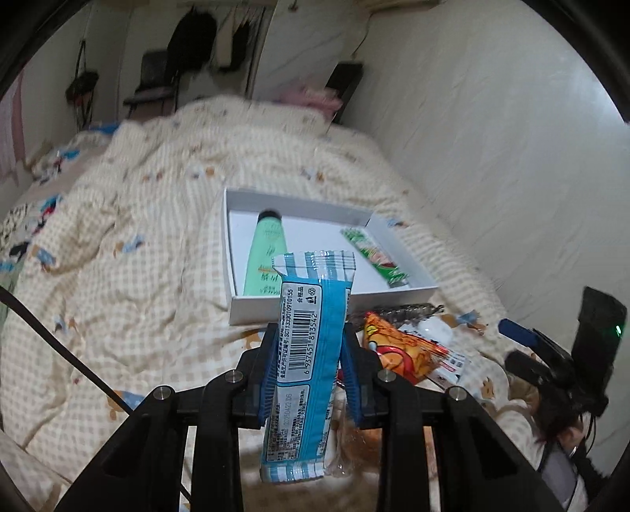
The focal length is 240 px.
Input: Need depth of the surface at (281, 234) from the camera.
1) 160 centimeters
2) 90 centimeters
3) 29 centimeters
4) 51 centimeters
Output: 3
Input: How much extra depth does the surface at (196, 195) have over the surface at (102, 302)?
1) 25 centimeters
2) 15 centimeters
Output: 2
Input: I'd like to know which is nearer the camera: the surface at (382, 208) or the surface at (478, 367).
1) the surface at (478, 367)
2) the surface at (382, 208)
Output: 1
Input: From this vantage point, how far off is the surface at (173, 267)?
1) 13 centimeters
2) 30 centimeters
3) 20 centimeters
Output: 2
